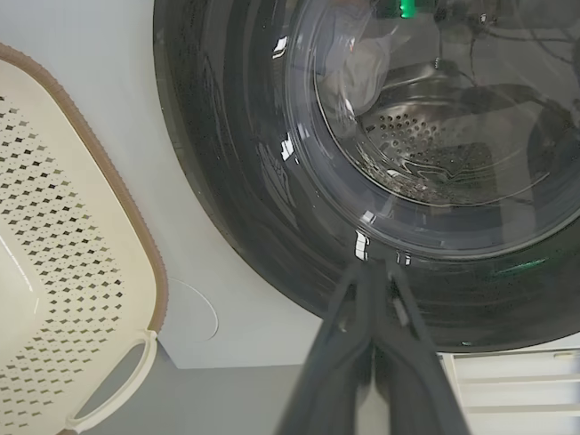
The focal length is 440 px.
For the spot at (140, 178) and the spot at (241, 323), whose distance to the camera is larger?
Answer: spot at (241, 323)
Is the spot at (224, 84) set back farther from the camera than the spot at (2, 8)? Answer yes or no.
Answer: no
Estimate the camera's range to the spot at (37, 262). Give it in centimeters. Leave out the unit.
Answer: 48.3
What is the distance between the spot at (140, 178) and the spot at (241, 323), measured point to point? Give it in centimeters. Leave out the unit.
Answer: 19.9
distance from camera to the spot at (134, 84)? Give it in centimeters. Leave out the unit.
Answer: 39.6
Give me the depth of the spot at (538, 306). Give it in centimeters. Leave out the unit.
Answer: 34.6
